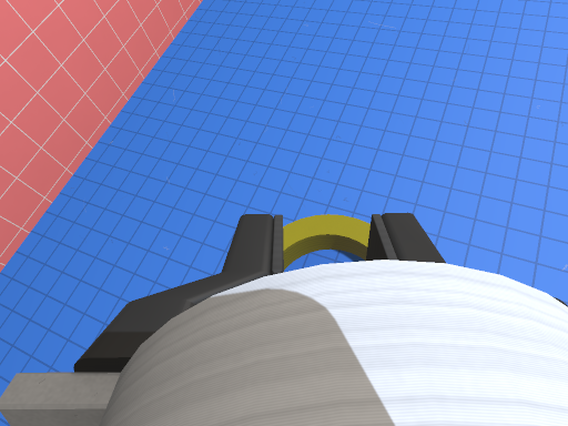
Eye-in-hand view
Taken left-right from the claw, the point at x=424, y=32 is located 4 inches to the right.
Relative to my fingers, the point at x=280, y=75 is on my left.
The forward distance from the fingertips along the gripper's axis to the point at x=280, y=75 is 11 inches.
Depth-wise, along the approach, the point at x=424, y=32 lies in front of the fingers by 11 inches.
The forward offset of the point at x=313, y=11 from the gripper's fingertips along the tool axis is 14 inches.
